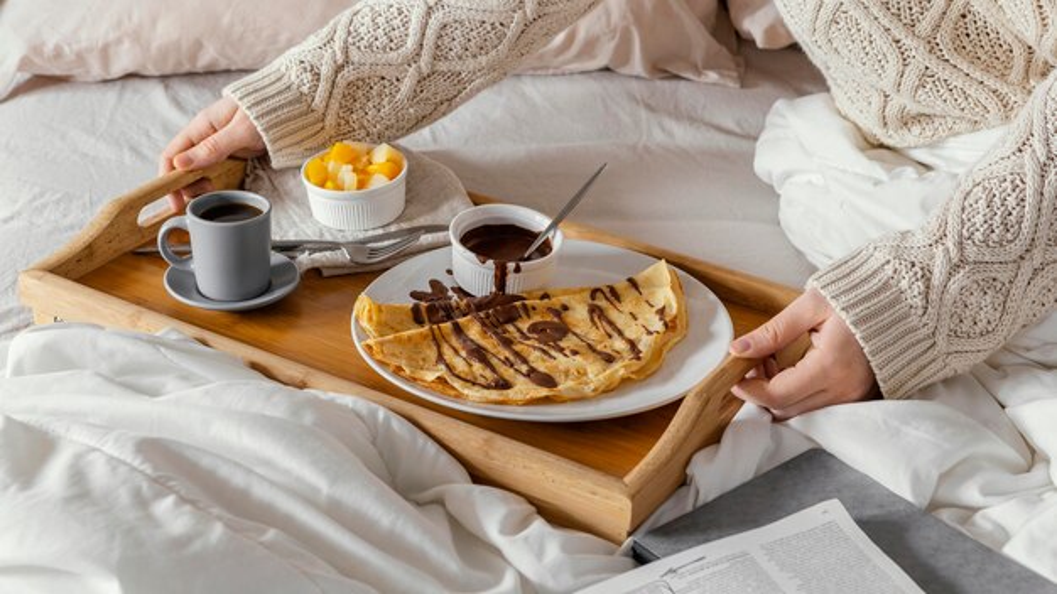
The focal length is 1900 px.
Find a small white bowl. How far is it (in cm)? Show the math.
Location: (485, 270)
Edge pixels: (451, 247), (559, 252)
Size in pixels = sqrt((559 - 451)**2 + (252 - 247)**2) = 108 px
Real size ~ 7.9 cm
Distance from the camera = focal length * real size / size in pixels = 1900 * 7.9 / 108 = 139.0 cm
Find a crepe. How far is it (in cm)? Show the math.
Location: (534, 340)
Edge pixels: (372, 356), (686, 326)
Size in pixels = sqrt((686 - 372)**2 + (356 - 326)**2) = 315 px
Real size ~ 22.0 cm
Distance from the camera = focal length * real size / size in pixels = 1900 * 22.0 / 315 = 132.7 cm
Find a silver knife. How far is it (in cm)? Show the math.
Location: (321, 242)
Edge pixels: (132, 252), (446, 228)
Size in pixels = sqrt((446 - 132)**2 + (252 - 228)**2) = 315 px
Real size ~ 24.2 cm
Distance from the camera = focal length * real size / size in pixels = 1900 * 24.2 / 315 = 146.0 cm
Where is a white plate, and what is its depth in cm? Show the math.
Location: (576, 275)
Edge pixels: (353, 319), (725, 346)
Size in pixels = sqrt((725 - 353)**2 + (346 - 319)**2) = 373 px
Real size ~ 27.1 cm
Distance from the camera = focal length * real size / size in pixels = 1900 * 27.1 / 373 = 138.0 cm
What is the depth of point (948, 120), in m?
1.50
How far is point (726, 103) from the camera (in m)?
1.86
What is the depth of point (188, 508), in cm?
110.8
